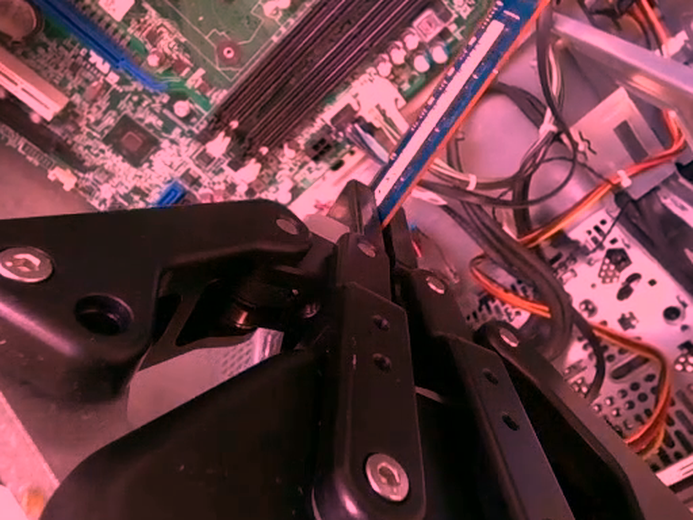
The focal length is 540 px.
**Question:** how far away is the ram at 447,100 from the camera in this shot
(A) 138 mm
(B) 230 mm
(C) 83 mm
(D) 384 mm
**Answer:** (A)

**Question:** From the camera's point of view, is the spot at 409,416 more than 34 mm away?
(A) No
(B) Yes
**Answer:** (B)

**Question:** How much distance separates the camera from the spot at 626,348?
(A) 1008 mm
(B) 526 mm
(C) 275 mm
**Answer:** (C)

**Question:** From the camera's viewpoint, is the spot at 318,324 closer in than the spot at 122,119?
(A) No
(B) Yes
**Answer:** (B)

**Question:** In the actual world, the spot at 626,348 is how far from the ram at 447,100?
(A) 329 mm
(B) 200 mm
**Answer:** (B)

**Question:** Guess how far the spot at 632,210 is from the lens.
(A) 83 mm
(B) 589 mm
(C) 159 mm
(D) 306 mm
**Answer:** (D)

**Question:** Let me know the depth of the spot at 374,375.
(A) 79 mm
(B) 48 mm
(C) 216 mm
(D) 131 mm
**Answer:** (A)

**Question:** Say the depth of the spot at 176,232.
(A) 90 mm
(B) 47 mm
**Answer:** (A)

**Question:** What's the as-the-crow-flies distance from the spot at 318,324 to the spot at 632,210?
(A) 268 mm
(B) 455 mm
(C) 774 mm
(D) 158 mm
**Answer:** (A)

